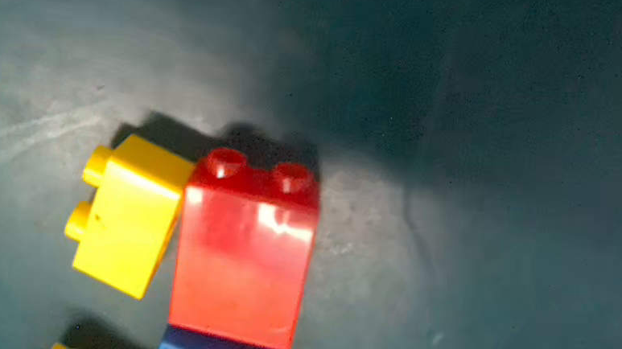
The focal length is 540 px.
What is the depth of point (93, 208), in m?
0.132
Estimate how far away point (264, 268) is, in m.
0.131
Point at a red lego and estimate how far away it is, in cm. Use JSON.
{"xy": [249, 210], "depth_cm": 12.6}
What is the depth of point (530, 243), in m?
0.136
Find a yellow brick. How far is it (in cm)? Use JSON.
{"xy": [121, 227], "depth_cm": 13.3}
